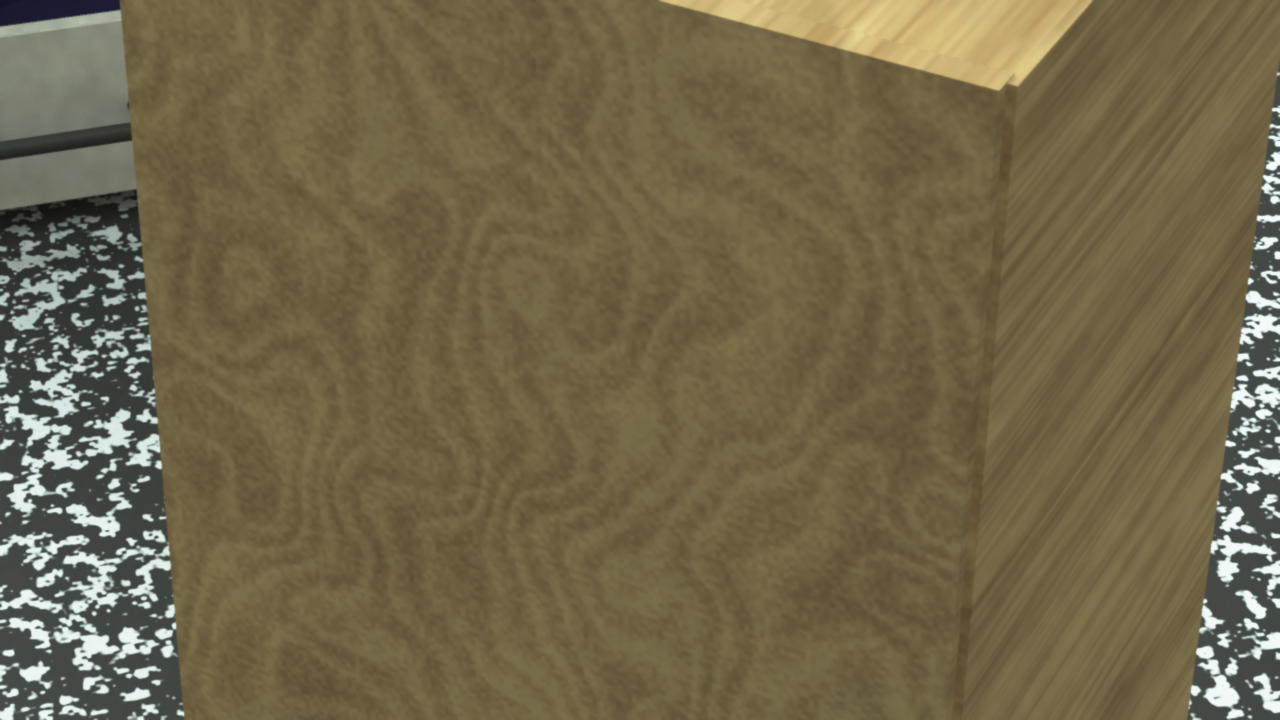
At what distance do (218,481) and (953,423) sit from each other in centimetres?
31.1

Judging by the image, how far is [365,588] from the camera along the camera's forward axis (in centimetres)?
120.2

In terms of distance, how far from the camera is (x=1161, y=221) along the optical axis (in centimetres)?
115.3

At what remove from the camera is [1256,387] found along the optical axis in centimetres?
187.3

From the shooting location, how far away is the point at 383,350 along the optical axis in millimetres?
1134

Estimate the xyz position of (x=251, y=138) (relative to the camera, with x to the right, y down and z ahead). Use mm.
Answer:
(-131, -75, 1113)

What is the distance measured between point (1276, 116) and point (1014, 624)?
106.1 centimetres

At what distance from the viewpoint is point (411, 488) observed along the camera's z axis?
1163mm

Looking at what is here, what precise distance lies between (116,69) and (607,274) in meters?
0.942

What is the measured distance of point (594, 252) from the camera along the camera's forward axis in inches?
41.94

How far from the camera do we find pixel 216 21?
1093 millimetres

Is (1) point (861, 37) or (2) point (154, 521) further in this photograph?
(2) point (154, 521)

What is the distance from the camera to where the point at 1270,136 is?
2.100 m

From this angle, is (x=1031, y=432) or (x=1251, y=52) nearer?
(x=1031, y=432)

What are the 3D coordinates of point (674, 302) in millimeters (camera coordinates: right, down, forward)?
(11, -18, 1060)

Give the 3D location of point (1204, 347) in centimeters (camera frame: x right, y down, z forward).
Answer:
(21.7, -0.5, 126.5)

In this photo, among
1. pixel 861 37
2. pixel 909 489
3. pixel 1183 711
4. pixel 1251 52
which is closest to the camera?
pixel 861 37

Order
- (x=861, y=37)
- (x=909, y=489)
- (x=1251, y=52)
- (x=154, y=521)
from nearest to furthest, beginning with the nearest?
(x=861, y=37), (x=909, y=489), (x=1251, y=52), (x=154, y=521)

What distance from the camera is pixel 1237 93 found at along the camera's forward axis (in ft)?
3.935

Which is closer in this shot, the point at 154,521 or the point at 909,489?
the point at 909,489

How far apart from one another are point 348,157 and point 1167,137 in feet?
0.917

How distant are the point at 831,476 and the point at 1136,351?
0.531 feet

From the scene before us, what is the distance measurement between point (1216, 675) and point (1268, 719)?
39 mm
